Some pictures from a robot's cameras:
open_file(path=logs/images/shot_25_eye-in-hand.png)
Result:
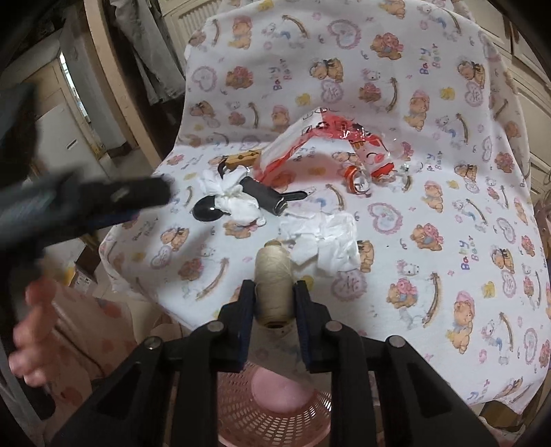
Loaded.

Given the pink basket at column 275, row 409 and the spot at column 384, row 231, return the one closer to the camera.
the spot at column 384, row 231
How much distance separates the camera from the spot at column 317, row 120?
15.2 centimeters
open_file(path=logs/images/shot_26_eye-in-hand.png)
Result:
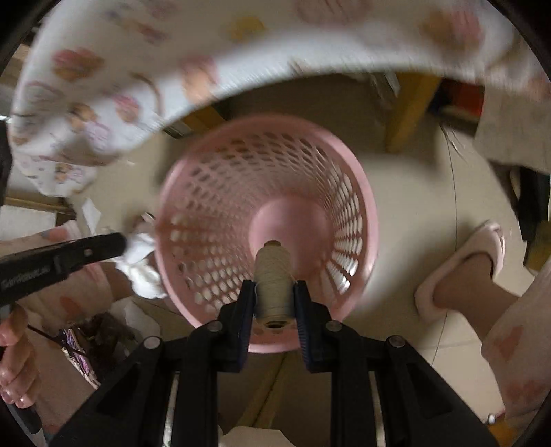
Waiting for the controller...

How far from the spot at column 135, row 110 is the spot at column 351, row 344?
16.6 centimeters
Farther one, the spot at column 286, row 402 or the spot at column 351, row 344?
the spot at column 286, row 402
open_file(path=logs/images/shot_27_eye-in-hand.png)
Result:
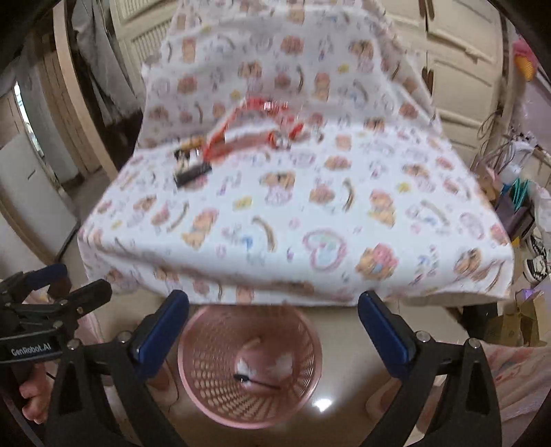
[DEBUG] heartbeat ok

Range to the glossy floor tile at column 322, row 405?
35.9 centimeters
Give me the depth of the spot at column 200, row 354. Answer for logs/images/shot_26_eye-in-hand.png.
6.1 centimeters
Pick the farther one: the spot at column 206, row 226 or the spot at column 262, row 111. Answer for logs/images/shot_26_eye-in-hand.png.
the spot at column 262, row 111
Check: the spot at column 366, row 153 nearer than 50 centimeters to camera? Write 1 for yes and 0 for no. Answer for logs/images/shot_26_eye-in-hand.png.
1
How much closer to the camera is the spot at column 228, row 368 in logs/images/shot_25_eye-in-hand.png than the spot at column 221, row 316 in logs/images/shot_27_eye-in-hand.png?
31.6 centimeters
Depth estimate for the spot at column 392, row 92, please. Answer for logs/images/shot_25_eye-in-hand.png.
15.6 centimeters
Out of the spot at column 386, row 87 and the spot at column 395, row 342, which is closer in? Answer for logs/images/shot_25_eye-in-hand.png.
the spot at column 395, row 342
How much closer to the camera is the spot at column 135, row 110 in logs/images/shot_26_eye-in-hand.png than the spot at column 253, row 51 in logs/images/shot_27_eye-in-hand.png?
12.1 centimeters
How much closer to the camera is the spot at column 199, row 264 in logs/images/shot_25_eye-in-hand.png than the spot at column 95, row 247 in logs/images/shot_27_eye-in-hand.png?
3.9 centimeters
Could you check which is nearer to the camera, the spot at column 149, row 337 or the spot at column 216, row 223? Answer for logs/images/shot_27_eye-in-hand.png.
the spot at column 149, row 337
